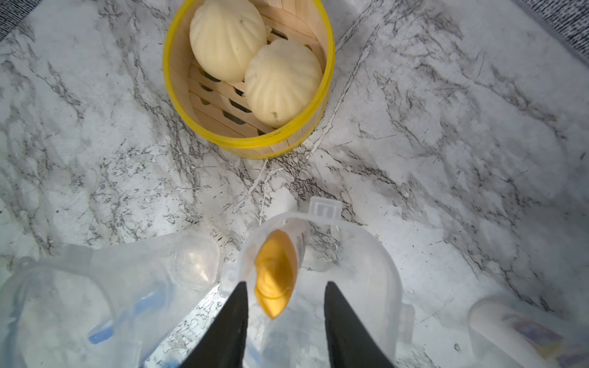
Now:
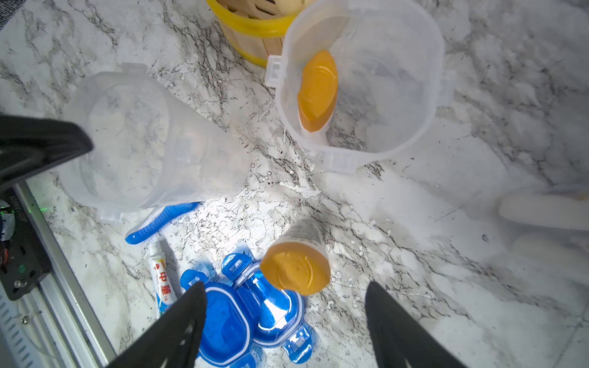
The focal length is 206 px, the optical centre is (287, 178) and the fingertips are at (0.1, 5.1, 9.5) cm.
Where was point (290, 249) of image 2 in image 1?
out of view
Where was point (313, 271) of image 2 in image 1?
out of view
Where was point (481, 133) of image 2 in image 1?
[452, 239]
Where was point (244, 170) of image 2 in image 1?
[218, 265]
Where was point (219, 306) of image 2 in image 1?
out of view
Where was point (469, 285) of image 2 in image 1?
out of view
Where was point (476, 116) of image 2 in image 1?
[448, 222]
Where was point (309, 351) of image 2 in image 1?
out of view
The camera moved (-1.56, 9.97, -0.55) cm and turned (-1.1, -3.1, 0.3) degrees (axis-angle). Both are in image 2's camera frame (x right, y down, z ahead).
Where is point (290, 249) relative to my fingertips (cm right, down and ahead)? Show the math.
Match in image 1: out of view, so can't triangulate
Estimated depth ≈ 12.0 cm
Right of the camera ≈ 0.2 cm
Down from the camera ≈ 3.9 cm
From the fingertips = (right, down, depth) − fingertips = (0.2, 3.9, 12.0) − (0.1, 5.1, 9.5) = (0.1, -1.2, 2.5) cm
Between the fingers? no
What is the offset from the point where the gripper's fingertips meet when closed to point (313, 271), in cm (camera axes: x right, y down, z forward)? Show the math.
Match in image 1: out of view, so can't triangulate
Estimated depth ≈ 11.6 cm
Right of the camera ≈ 1.5 cm
Down from the camera ≈ 4.9 cm
From the fingertips = (right, down, depth) − fingertips = (1.5, 4.9, 11.6) − (0.1, 5.1, 9.5) = (1.4, -0.2, 2.1) cm
Between the fingers? no
